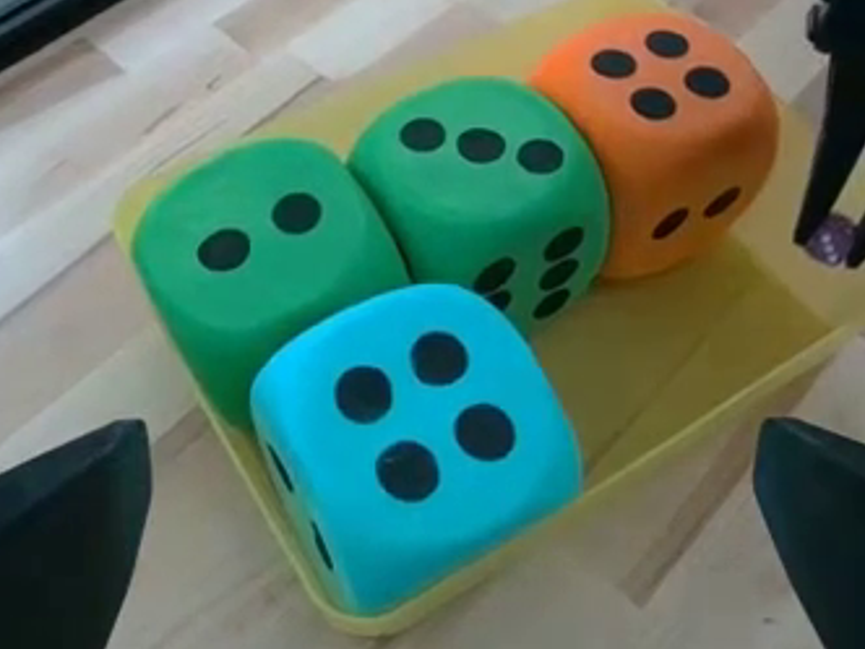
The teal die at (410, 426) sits 13 cm from the gripper's fingertips.
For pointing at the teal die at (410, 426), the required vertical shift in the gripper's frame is down.
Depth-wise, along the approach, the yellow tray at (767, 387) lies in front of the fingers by 20 cm.
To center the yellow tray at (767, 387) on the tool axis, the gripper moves 14 cm to the right and 9 cm down.
